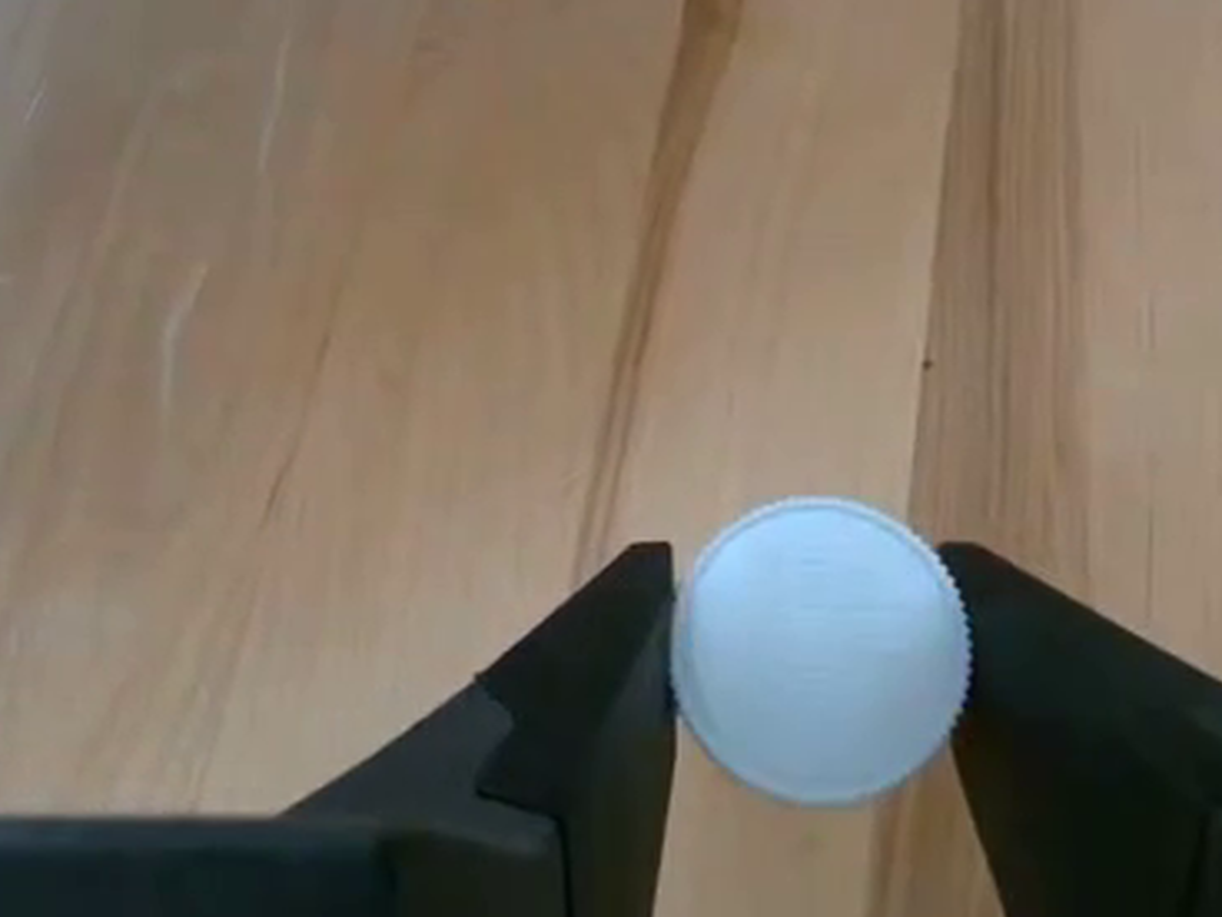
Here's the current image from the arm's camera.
The white cap has a depth from the camera of 9 centimetres.
